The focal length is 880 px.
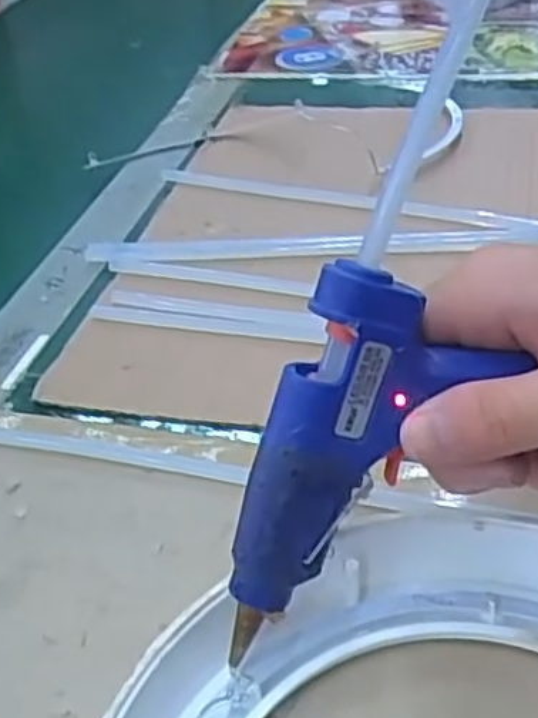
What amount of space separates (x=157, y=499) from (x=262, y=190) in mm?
266

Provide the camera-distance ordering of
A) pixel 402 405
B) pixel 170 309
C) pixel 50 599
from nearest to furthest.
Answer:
pixel 402 405
pixel 50 599
pixel 170 309

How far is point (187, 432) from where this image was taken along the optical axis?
39.7 centimetres

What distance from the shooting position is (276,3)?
0.928 meters

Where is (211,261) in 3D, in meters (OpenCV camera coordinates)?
(-0.033, -0.056, 0.504)

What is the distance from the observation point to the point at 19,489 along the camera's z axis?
378 millimetres

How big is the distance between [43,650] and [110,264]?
25.7cm

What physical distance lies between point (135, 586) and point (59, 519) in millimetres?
52

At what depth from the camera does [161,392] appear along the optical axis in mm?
420

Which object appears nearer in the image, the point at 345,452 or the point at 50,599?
the point at 345,452

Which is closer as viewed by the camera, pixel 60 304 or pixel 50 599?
pixel 50 599

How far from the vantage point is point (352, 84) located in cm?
72.8

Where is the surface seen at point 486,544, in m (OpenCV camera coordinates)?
(0.076, 0.065, 0.304)

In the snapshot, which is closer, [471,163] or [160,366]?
[160,366]

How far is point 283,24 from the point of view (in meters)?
0.860

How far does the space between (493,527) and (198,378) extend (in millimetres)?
178

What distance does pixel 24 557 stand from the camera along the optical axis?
34.9cm

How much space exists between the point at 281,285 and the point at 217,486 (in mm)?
147

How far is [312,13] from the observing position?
0.894 m

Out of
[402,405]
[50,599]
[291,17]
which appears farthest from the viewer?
[291,17]

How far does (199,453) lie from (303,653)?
0.116 m

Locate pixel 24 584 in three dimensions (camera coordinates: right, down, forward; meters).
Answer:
(-0.093, 0.086, 0.338)

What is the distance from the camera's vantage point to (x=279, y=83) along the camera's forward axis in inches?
29.07
